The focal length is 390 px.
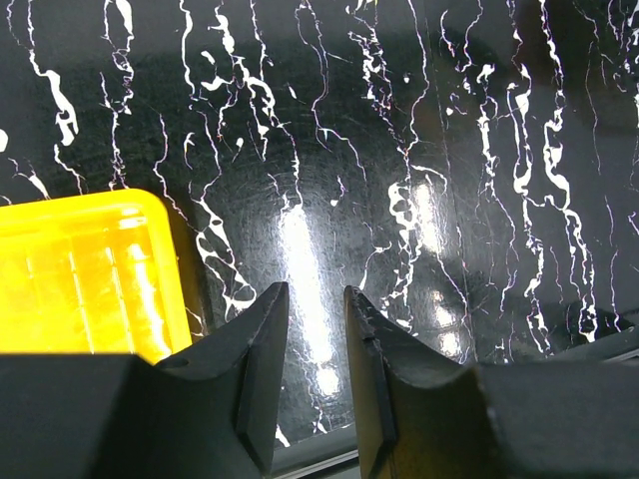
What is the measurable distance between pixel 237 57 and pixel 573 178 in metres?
0.34

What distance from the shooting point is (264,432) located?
89 millimetres

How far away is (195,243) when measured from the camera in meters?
0.30

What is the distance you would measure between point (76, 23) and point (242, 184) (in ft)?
0.53

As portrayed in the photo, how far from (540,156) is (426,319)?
196 mm

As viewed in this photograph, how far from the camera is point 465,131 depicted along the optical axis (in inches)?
13.97

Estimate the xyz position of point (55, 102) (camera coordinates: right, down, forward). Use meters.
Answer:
(-0.189, -0.100, 0.274)

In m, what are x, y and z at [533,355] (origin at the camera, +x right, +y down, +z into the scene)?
(0.215, 0.114, 0.390)

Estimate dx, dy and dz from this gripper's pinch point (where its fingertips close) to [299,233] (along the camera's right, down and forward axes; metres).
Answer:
(-0.016, -0.028, 0.174)

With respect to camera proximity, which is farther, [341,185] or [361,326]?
[341,185]

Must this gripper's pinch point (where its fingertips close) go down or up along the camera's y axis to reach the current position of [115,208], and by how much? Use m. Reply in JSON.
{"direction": "up", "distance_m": 0.040}

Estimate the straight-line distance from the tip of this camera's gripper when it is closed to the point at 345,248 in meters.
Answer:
0.19

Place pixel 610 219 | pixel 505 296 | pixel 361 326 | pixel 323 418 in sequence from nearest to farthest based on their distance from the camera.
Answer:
pixel 361 326
pixel 323 418
pixel 505 296
pixel 610 219

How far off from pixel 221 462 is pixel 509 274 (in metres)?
0.37

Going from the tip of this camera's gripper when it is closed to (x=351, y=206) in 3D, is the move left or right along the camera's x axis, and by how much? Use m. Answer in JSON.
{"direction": "right", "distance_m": 0.028}

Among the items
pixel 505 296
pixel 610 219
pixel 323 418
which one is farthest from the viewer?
pixel 610 219

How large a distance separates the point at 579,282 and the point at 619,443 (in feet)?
1.45

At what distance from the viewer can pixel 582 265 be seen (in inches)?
15.65

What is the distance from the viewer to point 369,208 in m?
0.34

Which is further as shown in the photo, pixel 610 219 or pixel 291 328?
pixel 610 219

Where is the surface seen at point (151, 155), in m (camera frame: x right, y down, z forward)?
(-0.128, -0.066, 0.291)

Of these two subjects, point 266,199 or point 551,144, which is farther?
point 551,144

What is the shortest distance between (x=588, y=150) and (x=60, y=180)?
18.70 inches

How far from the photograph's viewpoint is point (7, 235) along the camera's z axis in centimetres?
26.7

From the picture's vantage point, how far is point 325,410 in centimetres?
33.9

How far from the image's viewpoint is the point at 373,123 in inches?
13.10

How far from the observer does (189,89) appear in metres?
0.29
